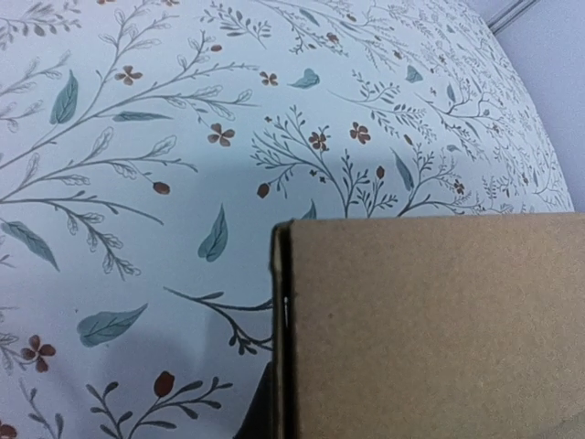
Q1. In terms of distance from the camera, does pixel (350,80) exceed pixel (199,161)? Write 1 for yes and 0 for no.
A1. 1

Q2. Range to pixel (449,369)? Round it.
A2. 5cm.

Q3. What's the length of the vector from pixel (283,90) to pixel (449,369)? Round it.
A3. 17cm.

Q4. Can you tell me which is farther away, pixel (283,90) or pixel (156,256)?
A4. Pixel (283,90).

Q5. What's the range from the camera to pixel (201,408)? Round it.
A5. 11cm.

